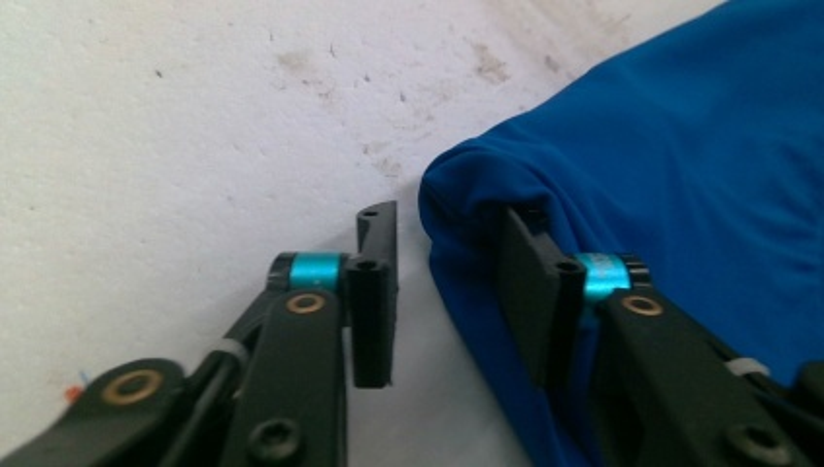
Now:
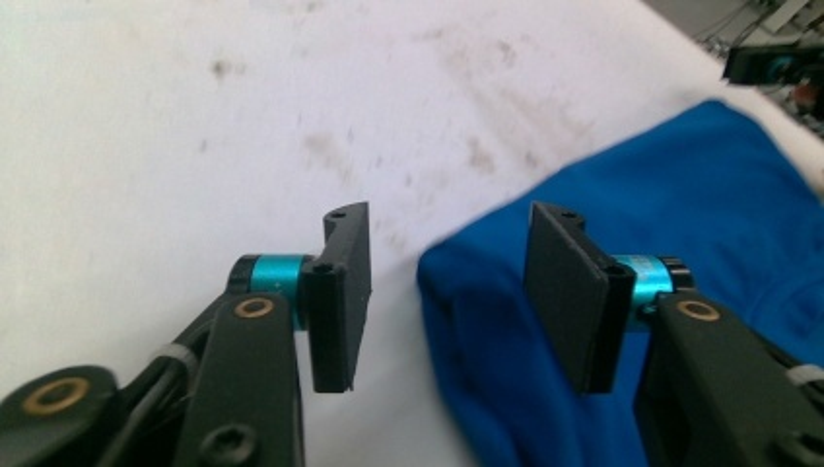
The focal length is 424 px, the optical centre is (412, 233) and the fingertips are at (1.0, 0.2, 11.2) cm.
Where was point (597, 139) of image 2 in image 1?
[633, 34]
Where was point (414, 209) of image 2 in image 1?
[410, 127]
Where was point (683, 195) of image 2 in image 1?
[741, 91]
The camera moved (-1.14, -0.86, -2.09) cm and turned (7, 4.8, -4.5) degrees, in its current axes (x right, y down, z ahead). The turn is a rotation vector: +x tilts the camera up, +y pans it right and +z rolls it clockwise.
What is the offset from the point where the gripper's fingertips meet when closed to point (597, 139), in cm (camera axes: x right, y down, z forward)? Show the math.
Match in image 1: (633, 34)
Lens distortion: small
Corrected for the turn = (633, 34) rotated by (-7, -4.8, 4.5) degrees = (593, 115)
Shift in y = 115 - 139 = -24 px
Pixels from centre = 115 - 233 = -118 px
Depth = (focal length * move down - pixels from centre * move ahead) / shift = (424 * (-0.86) - (-118) * (-2.09)) / (-24) = (-364.64 - 246.62) / (-24) = -611.26 / (-24) = 25.5 cm
Right of the camera = (x - centre x) * depth / focal length = (597 - 412) * 25.5 / 424 = 11.1 cm
Down from the camera = (y - centre y) * depth / focal length = (139 - 233) * 25.5 / 424 = -5.7 cm
From the fingertips = (right, down, depth) - fingertips = (11.1, -5.7, 25.5) - (1.0, 0.2, 11.2) = (10.1, -5.9, 14.3) cm
Would closing now pinch that exact spot? no
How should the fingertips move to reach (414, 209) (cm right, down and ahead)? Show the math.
Match in image 1: (410, 127)
Lens distortion: small
Corrected for the turn = (410, 127) rotated by (-7, -4.8, 4.5) degrees = (381, 179)
Shift in x = 381 - 414 = -33 px
Pixels from centre = 381 - 412 = -31 px
Depth = (focal length * move right - pixels from centre * move ahead) / shift = (424 * (-1.14) - (-31) * (-2.09)) / (-33) = (-483.36 - 64.79) / (-33) = -548.15 / (-33) = 16.6 cm
Right of the camera = (x - centre x) * depth / focal length = (414 - 412) * 16.6 / 424 = 0.1 cm
Down from the camera = (y - centre y) * depth / focal length = (209 - 233) * 16.6 / 424 = -0.9 cm
From the fingertips = (right, down, depth) - fingertips = (0.1, -0.9, 16.6) - (1.0, 0.2, 11.2) = (-0.9, -1.1, 5.4) cm
Would closing now pinch that exact spot? no
